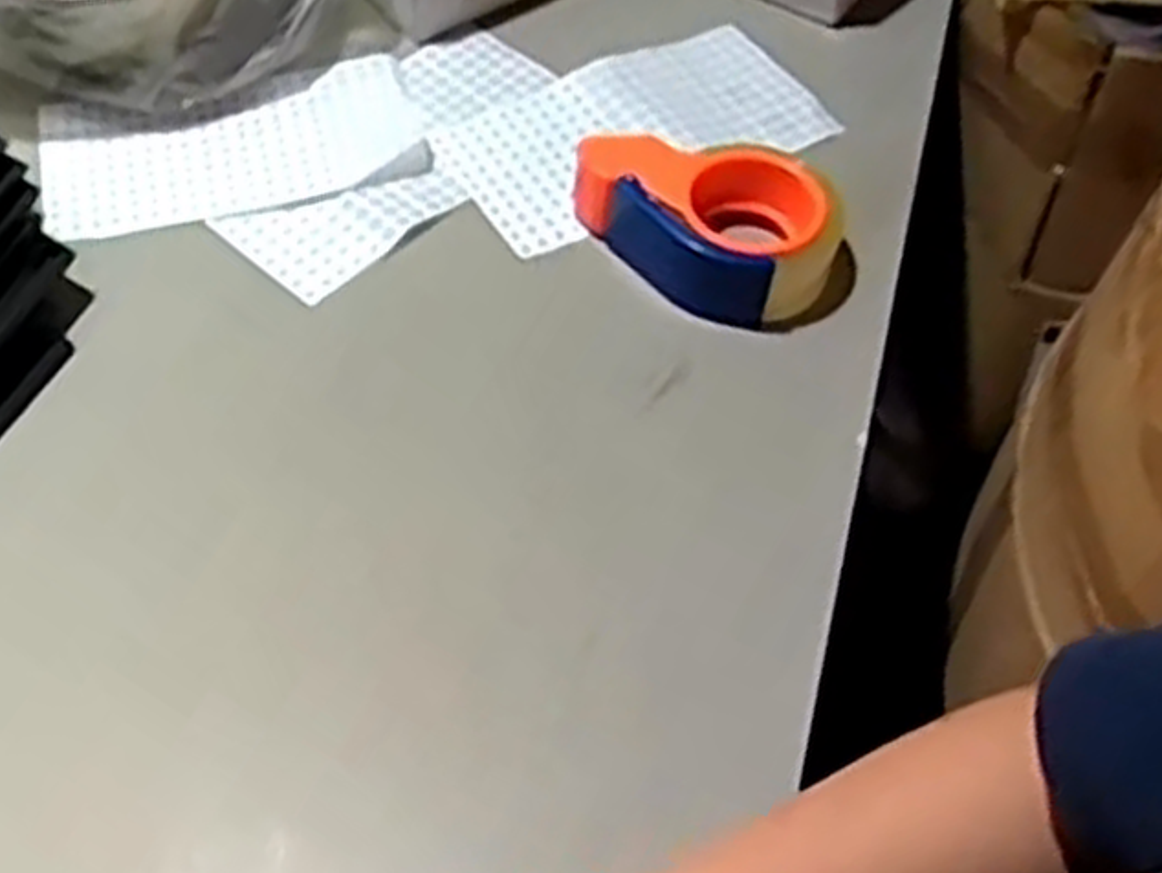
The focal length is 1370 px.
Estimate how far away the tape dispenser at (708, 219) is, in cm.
78.1
